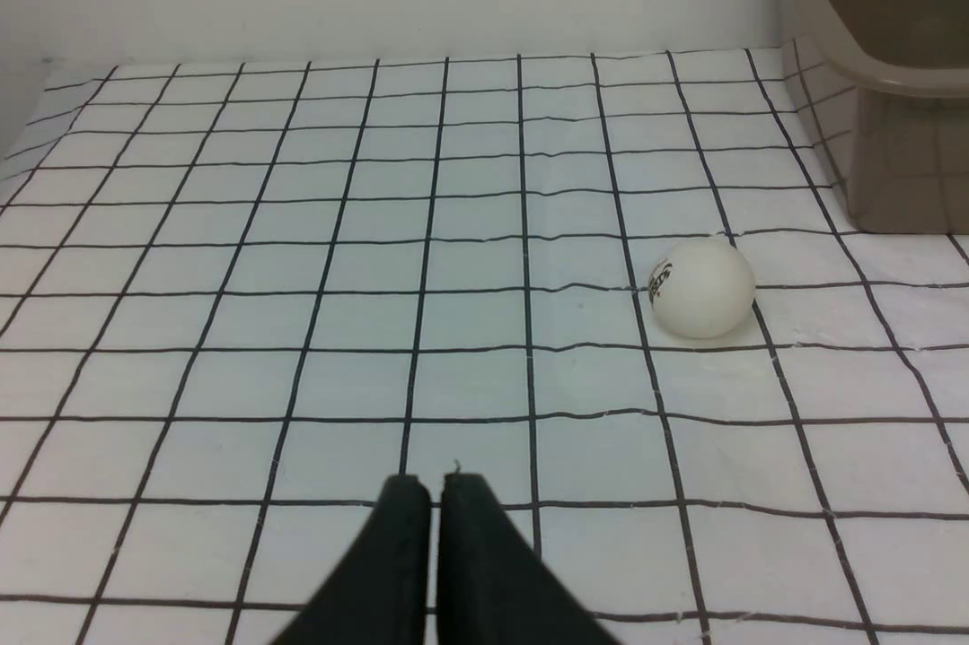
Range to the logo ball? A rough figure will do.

about 12 in

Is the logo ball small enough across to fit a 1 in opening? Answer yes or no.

no

